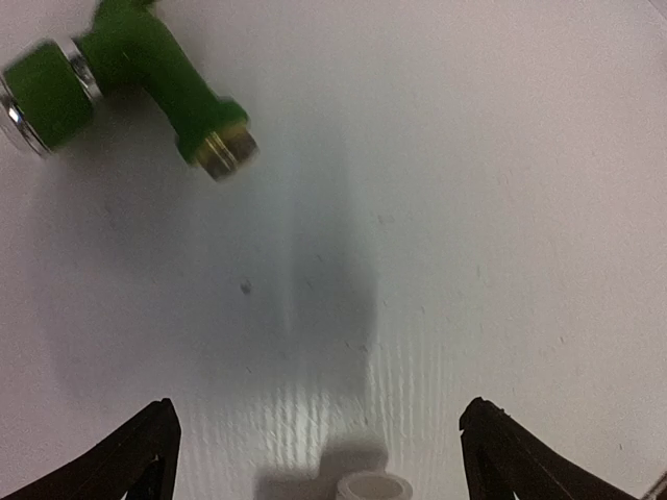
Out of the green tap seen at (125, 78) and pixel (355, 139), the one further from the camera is pixel (355, 139).
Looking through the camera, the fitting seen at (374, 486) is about 137 millimeters away.
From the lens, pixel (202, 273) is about 128 millimeters away.
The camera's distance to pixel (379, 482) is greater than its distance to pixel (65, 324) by 30 millimeters.
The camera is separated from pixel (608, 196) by 211 millimeters.
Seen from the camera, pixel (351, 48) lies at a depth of 147 millimeters.
